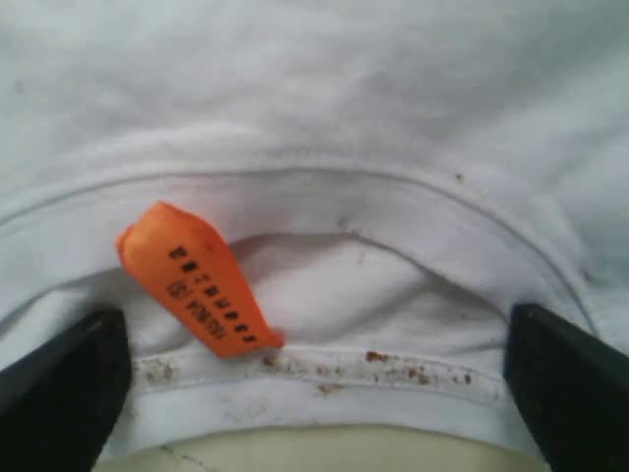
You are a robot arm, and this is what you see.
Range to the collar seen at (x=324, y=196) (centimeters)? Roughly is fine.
Approx. 10 centimetres.

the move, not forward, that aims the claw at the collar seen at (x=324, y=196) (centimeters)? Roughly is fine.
Right: 0 centimetres and up: 4 centimetres.

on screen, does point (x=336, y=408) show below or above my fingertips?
Below.

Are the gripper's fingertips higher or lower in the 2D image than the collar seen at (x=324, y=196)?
Lower.

